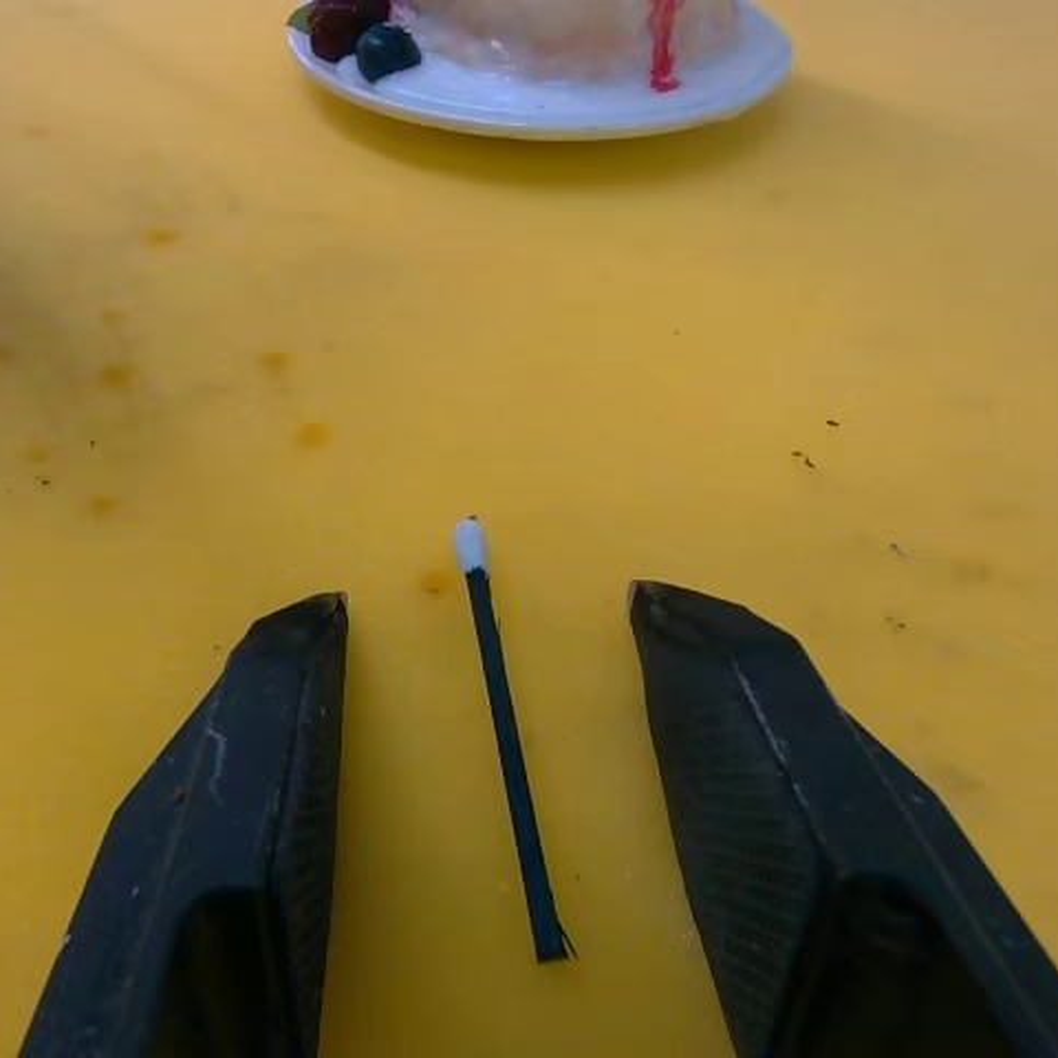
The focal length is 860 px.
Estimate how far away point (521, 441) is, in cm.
12.5
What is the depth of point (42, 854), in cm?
8.4
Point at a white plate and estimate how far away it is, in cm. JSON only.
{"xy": [444, 93], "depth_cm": 18.1}
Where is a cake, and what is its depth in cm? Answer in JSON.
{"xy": [532, 38], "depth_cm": 17.9}
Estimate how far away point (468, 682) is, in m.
0.098
